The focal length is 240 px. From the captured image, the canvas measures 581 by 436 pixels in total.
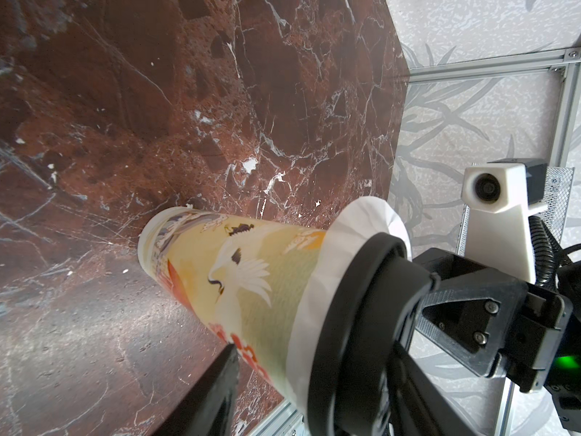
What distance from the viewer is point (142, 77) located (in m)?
0.176

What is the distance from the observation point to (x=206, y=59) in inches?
8.25

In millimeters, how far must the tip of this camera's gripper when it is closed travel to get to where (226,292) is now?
42

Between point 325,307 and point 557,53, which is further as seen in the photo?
point 557,53

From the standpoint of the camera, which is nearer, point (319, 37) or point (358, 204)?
point (358, 204)

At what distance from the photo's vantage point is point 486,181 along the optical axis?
0.172 m

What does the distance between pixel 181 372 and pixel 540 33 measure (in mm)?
900

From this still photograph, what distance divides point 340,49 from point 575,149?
2.096ft

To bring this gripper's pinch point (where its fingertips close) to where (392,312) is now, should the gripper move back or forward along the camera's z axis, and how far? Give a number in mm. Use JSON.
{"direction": "back", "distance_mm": 18}

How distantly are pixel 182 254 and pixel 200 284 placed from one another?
0.097 feet

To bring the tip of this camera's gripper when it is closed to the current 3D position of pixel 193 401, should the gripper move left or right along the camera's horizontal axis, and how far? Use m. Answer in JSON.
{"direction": "left", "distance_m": 0.033}

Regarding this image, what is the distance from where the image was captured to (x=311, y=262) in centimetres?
9.2

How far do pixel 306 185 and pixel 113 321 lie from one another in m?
0.255

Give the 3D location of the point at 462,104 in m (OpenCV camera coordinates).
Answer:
(0.500, -0.310, 0.677)

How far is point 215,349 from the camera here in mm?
270

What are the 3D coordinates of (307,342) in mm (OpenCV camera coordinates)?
(6, 39, 81)

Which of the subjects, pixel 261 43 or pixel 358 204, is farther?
pixel 261 43

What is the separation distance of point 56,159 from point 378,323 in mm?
189

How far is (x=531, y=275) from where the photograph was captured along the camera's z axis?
0.167m

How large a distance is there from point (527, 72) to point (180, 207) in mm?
876

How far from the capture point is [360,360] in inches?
2.98

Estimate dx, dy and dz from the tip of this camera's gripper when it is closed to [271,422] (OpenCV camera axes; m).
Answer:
(-0.035, 0.250, 0.293)

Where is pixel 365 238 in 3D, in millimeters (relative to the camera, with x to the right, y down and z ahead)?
(29, 7, 93)

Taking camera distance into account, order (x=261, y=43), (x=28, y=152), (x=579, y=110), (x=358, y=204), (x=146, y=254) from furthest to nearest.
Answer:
(x=579, y=110)
(x=261, y=43)
(x=146, y=254)
(x=28, y=152)
(x=358, y=204)

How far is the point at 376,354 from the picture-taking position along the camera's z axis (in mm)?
75

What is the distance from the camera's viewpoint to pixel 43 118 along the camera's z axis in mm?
143

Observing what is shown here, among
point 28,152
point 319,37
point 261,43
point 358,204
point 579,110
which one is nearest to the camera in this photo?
point 358,204
